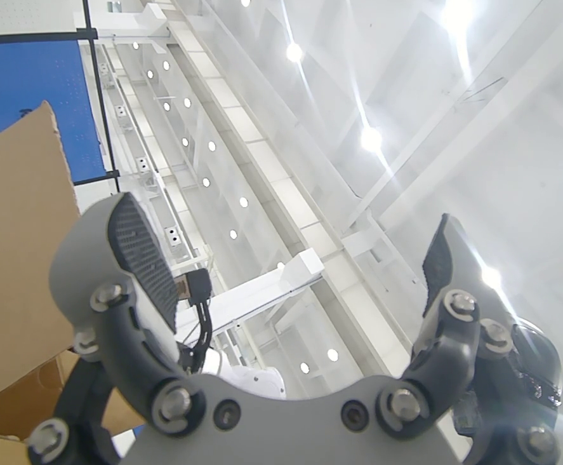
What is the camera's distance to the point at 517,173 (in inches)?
92.36

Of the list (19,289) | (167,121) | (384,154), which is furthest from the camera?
(167,121)

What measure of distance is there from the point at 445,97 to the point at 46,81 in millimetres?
3157

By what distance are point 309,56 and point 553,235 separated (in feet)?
10.385

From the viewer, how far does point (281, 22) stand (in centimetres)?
368.3

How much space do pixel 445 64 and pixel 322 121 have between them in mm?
1666

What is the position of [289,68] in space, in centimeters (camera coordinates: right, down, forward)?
(11.2, -223.8, 394.0)

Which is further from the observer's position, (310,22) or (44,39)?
(310,22)

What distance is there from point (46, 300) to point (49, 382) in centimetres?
33.5

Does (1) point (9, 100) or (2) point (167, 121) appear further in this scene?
(2) point (167, 121)

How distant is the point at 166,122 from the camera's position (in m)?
6.801

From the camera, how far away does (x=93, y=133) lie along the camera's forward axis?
7.846 feet

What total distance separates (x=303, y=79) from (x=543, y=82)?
2.642 metres

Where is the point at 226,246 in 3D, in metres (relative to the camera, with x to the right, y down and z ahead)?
(-1.104, 0.267, 6.237)

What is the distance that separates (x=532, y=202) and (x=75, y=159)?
3.840 metres

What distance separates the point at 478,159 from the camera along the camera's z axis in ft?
8.351

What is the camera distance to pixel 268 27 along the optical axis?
3.930 m

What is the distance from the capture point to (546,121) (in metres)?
2.038

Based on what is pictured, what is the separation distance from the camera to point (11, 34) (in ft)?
5.434

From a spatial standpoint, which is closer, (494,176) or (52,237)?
(52,237)

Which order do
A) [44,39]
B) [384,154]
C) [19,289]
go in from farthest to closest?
[384,154] → [44,39] → [19,289]

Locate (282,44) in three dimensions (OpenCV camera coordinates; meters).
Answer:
(0.004, -2.549, 3.853)

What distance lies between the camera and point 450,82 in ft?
8.173
